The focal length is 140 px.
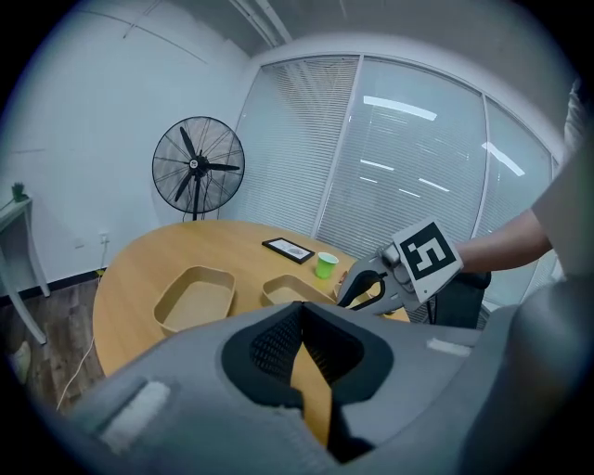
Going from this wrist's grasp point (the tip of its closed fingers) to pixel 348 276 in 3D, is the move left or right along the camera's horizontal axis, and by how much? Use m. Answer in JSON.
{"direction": "right", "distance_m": 0.076}

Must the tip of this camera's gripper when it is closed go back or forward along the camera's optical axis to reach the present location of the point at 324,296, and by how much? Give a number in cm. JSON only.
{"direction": "forward", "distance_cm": 20.6}

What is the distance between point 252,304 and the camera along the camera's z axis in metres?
0.282

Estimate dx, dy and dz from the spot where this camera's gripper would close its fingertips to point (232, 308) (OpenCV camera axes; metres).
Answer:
(-0.145, 0.101, 0.144)

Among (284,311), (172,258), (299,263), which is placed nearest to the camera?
(284,311)

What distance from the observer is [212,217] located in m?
1.360

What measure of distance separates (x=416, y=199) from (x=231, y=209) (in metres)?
1.529

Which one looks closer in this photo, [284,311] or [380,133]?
[284,311]

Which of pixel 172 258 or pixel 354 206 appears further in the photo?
pixel 354 206

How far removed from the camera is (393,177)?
2.462 ft

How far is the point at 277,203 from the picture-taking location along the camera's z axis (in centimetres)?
109.8

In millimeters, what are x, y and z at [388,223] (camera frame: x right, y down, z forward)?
(569, -70, 804)

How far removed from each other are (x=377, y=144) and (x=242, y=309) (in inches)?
43.07

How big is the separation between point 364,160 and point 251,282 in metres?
0.941

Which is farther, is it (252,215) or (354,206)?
(252,215)

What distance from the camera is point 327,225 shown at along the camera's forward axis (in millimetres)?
973

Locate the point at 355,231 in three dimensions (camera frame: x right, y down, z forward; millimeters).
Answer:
(374, -17, 899)

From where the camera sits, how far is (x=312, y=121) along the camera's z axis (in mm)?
896

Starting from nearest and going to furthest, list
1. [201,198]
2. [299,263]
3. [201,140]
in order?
[299,263]
[201,140]
[201,198]

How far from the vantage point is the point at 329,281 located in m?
0.458

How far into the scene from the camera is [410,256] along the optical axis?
0.139 meters

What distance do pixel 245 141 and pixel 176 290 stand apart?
1399 millimetres

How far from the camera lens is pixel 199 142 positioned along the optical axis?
0.830 metres

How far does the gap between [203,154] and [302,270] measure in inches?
45.06

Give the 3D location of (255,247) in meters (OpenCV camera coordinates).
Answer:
(-0.178, 0.054, 0.561)

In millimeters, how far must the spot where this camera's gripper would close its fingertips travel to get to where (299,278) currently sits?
256

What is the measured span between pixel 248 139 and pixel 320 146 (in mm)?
723
